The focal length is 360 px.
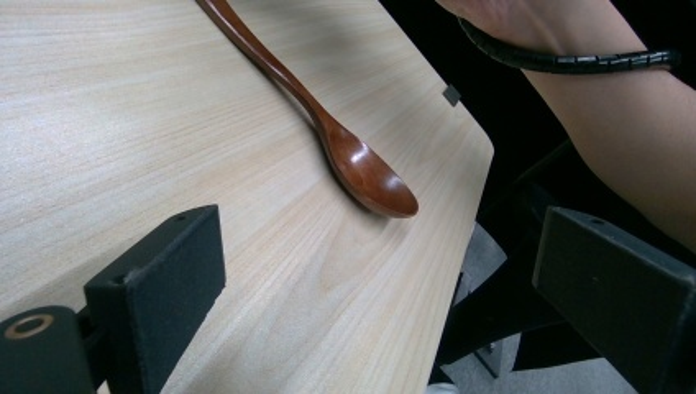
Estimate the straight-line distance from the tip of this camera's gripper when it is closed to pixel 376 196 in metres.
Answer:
0.080

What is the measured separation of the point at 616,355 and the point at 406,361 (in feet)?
0.340

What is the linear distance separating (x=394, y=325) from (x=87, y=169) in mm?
139

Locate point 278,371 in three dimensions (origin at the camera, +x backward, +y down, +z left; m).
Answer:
(-0.122, 0.061, 0.023)

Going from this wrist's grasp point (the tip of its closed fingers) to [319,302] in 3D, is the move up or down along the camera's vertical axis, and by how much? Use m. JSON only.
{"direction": "down", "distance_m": 0.038}

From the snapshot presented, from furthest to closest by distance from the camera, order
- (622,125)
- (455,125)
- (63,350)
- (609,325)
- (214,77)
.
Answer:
(455,125) → (622,125) → (214,77) → (609,325) → (63,350)

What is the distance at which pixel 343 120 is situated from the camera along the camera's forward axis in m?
0.233

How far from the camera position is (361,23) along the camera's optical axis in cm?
34.4

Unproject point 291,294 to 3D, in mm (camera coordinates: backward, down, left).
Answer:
(-141, 39, 22)

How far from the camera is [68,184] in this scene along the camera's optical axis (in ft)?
0.356

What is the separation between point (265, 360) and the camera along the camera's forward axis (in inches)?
4.76

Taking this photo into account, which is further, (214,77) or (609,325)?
(214,77)

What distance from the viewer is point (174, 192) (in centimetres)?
13.0

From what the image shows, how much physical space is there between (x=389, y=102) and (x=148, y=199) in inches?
8.46

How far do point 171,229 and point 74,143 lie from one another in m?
0.070

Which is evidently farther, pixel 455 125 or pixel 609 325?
pixel 455 125

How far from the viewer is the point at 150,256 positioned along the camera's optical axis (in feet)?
0.209

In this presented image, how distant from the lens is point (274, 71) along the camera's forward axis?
0.195m

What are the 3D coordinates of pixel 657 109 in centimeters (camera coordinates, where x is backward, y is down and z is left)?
(-22.1, -5.5, -19.6)

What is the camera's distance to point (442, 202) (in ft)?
0.871

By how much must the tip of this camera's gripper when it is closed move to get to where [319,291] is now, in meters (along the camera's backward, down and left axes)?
(-0.038, 0.034, 0.022)

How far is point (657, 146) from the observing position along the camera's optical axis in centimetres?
22.8

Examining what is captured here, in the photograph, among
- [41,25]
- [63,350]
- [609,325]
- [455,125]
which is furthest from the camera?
[455,125]

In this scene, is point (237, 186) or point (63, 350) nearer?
point (63, 350)

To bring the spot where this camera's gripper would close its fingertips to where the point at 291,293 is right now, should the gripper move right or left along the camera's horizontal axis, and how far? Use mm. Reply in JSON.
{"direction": "left", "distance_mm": 33}

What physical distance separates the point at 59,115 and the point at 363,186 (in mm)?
129

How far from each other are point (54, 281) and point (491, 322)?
1.412ft
